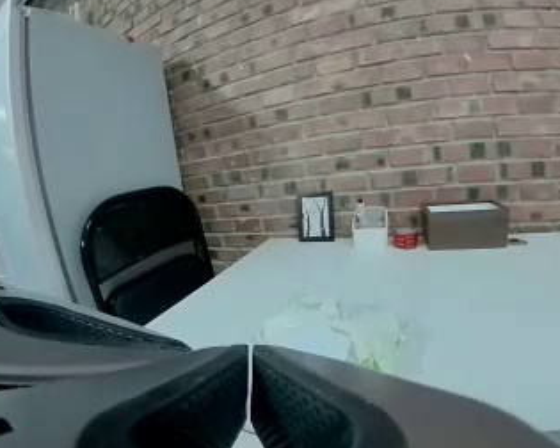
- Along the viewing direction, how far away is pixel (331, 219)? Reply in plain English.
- Looks like 79.4 centimetres.
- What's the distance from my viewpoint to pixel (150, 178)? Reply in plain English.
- 77.6 centimetres.
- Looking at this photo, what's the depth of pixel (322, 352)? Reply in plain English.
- 28.0 centimetres, roughly.
